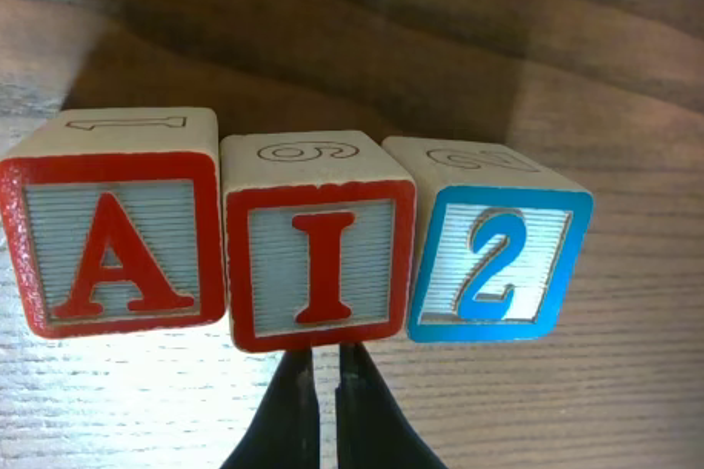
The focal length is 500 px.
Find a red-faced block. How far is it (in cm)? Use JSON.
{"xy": [318, 189], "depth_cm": 7.2}
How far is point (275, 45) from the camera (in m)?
0.10
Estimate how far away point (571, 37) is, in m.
0.10
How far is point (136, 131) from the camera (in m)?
0.08
